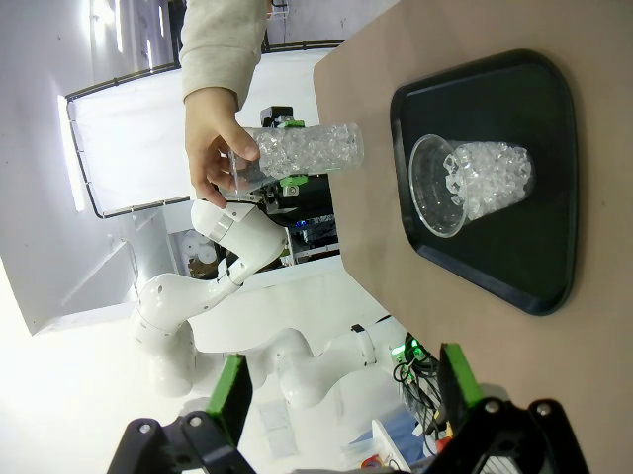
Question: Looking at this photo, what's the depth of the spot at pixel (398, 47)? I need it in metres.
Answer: Approx. 0.531 m

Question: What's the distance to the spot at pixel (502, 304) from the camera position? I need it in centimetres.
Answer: Approx. 43.6 cm

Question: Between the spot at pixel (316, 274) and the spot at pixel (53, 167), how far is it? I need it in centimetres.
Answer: Approx. 252.5 cm

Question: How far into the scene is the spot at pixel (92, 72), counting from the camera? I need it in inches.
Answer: Approx. 117.5 in

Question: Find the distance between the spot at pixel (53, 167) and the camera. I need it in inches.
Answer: Approx. 95.4 in

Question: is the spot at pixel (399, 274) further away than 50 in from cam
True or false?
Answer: False

